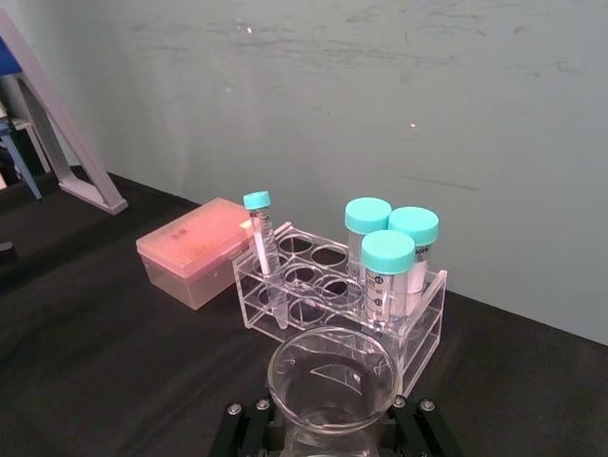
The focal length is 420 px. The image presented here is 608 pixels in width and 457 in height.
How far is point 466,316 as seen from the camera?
0.366 metres

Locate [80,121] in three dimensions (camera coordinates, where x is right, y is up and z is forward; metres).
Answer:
(-0.707, 0.337, 1.287)

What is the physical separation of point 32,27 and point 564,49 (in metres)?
1.377

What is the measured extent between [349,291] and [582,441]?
180 mm

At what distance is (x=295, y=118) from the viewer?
30.22 inches

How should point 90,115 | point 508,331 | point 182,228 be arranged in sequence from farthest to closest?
point 90,115 > point 182,228 > point 508,331

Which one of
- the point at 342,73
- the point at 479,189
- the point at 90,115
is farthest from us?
the point at 90,115

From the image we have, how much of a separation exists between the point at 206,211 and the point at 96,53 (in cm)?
85.4

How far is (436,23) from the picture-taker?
1.798 feet

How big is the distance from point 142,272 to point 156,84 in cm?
66.1

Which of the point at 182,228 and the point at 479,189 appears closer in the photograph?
the point at 182,228

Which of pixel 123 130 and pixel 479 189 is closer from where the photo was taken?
pixel 479 189

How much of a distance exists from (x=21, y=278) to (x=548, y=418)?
53.5 cm

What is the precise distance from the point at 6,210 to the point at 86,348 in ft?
1.240

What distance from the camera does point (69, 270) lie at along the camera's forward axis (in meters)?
0.479

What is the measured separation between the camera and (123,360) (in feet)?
1.179

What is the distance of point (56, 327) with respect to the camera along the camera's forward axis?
0.401m

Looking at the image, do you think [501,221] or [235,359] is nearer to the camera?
[235,359]

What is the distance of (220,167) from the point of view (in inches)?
38.23

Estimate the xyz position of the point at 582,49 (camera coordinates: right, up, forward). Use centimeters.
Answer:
(31.7, 20.4, 47.1)

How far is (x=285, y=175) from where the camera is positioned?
2.811ft

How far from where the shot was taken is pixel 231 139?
35.56 inches

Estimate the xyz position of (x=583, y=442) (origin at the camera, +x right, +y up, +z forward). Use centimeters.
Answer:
(18.3, -14.1, 27.6)
